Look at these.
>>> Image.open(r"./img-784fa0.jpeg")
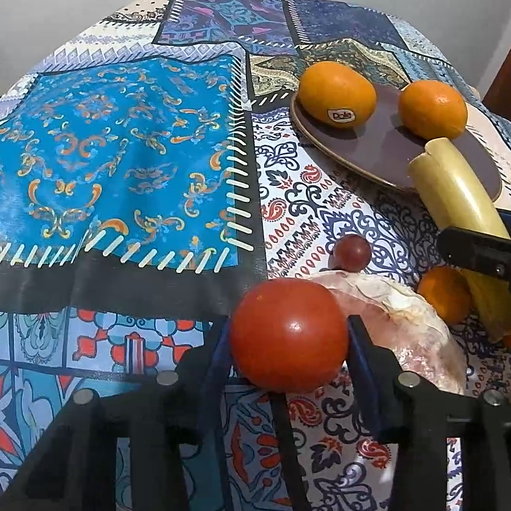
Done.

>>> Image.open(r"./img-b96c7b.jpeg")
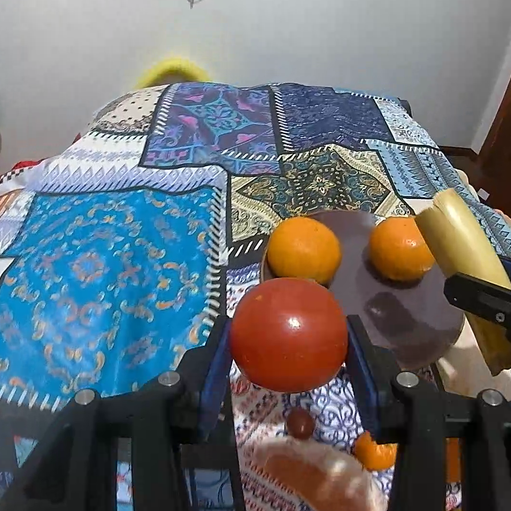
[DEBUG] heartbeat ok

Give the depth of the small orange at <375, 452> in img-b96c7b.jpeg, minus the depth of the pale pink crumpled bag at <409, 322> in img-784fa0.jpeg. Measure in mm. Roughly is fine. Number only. 24
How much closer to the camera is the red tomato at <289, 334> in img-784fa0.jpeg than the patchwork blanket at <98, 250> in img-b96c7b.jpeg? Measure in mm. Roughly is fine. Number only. 132
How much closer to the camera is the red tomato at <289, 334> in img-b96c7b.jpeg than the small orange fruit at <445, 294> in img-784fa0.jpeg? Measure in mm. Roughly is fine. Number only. 45
